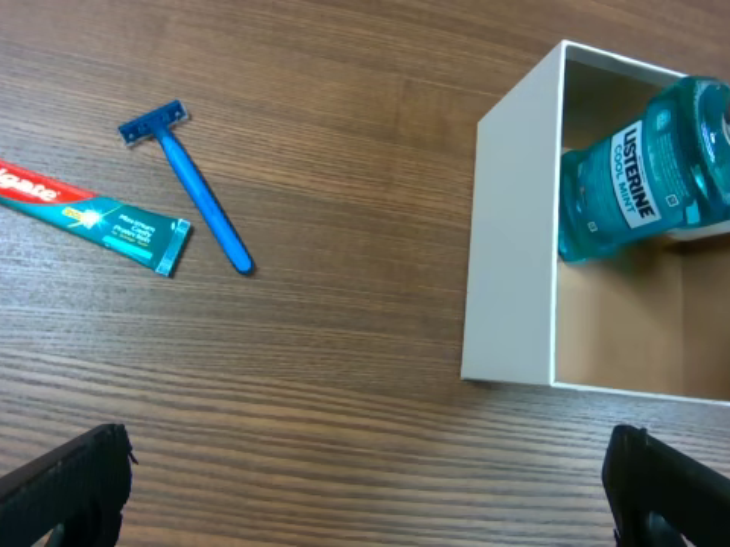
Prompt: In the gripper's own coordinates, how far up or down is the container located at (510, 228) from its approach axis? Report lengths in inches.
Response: Down 1.1 in

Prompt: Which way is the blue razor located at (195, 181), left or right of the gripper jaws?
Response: Left

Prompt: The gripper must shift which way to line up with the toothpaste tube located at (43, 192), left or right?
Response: Left

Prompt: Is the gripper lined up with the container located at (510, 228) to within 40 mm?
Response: No

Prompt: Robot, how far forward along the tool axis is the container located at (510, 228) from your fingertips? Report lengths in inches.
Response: ~7.7 in

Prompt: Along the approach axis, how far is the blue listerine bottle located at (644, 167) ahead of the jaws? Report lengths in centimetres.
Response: ~18.7 cm

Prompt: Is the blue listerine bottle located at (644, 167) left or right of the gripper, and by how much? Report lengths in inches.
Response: Right 5.7 in

